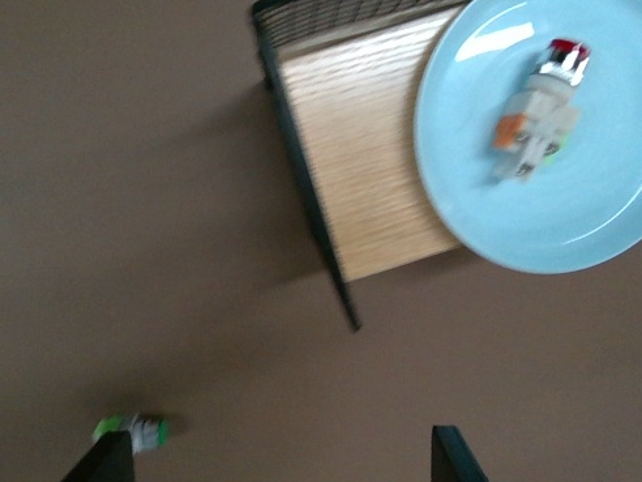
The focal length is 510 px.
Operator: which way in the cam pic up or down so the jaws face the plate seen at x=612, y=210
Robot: Up
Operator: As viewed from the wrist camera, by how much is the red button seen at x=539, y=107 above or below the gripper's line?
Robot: Up: 130 millimetres
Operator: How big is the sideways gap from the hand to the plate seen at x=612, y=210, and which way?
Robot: Right: 194 millimetres
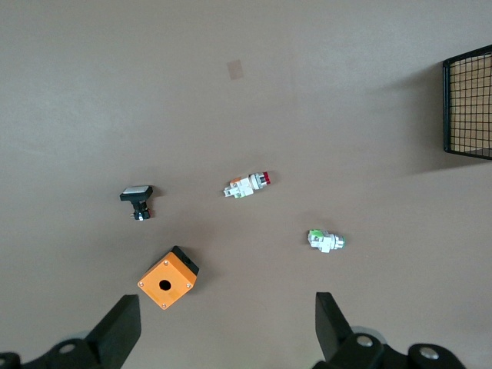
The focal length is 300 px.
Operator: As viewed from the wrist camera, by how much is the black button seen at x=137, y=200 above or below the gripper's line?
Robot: Up: 8 millimetres
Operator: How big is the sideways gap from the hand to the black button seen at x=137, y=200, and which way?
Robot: Left: 187 millimetres
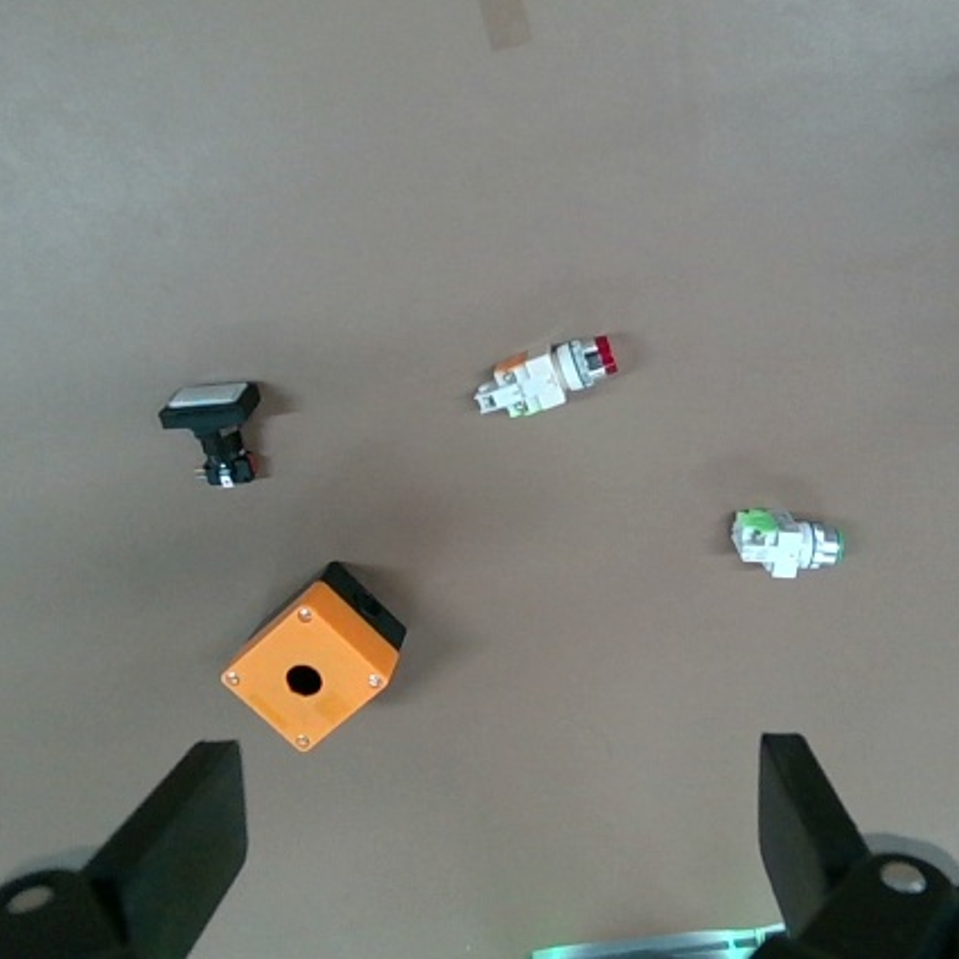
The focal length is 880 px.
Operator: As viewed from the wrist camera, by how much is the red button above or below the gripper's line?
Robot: Up: 63 millimetres
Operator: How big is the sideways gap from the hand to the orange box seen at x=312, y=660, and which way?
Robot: Left: 140 millimetres
